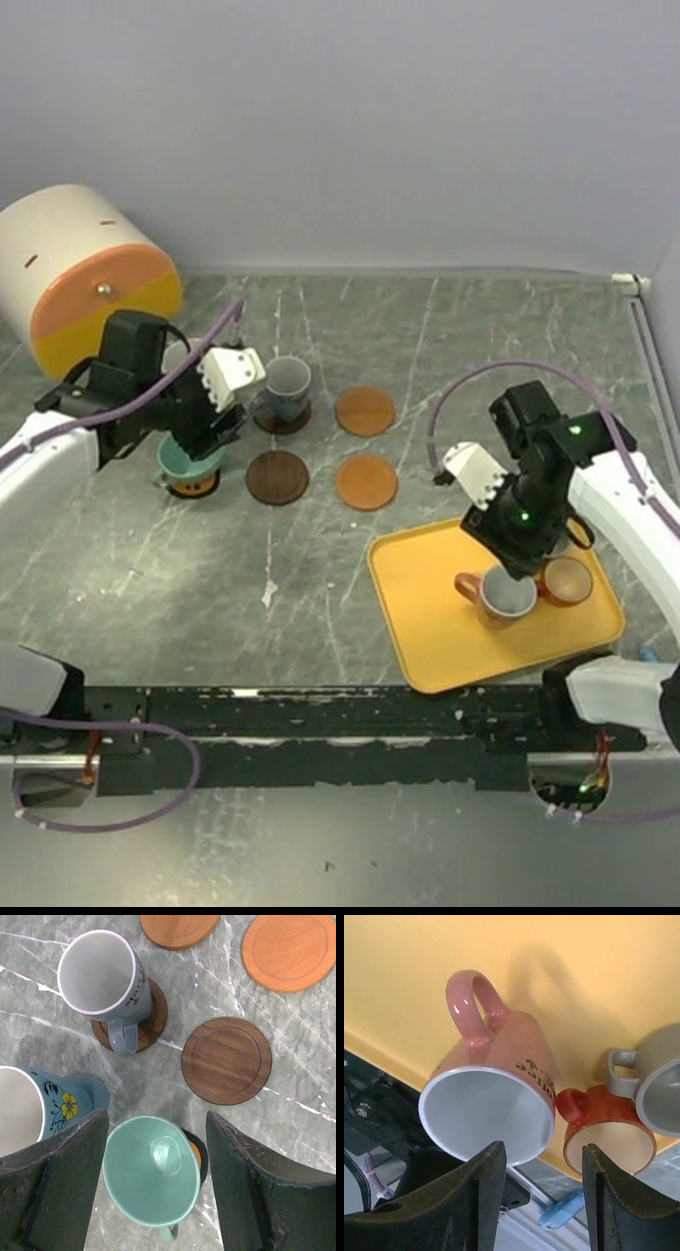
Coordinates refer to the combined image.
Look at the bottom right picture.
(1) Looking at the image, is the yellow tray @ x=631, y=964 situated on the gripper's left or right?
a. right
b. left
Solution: a
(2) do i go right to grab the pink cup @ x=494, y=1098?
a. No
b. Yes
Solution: a
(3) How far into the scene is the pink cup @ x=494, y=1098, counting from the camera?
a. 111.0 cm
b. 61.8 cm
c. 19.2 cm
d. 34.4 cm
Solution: c
